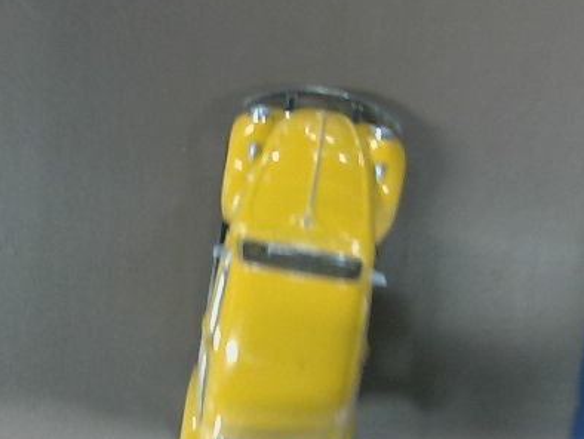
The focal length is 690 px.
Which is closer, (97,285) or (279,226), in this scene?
(279,226)

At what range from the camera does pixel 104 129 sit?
218 mm

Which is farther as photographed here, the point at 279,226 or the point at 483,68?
the point at 483,68

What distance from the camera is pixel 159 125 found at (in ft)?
0.716

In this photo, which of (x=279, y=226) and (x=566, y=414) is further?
(x=566, y=414)

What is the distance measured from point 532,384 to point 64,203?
0.163 metres

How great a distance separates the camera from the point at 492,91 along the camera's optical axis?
22.1 cm

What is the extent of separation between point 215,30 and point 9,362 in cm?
12.6

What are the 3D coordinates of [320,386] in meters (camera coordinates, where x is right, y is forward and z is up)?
(0.008, 0.186, -0.046)

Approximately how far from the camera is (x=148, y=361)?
0.220 m

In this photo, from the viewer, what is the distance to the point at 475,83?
22.1cm

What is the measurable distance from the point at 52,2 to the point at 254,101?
0.070 meters

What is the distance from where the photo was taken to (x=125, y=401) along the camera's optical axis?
220mm

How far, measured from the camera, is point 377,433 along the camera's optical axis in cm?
22.3

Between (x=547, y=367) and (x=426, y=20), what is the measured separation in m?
0.117

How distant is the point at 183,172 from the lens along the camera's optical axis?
8.63 inches

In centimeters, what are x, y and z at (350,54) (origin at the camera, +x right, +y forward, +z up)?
(1.8, 22.0, 5.2)

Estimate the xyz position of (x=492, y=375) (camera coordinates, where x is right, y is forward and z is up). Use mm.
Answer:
(65, 223, -51)

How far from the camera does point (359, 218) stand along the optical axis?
18.8 centimetres

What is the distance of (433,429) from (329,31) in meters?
0.132

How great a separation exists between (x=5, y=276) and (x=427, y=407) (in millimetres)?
144
